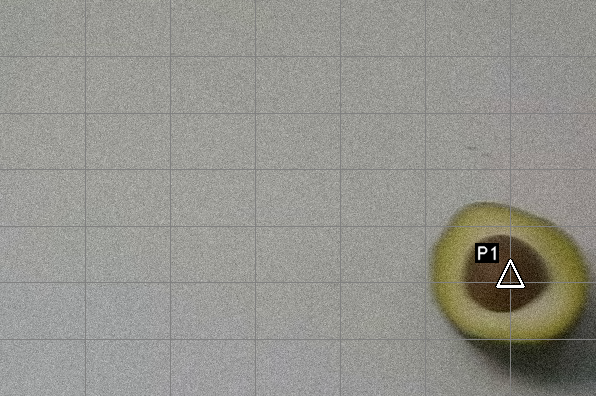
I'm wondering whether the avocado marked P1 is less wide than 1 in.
No
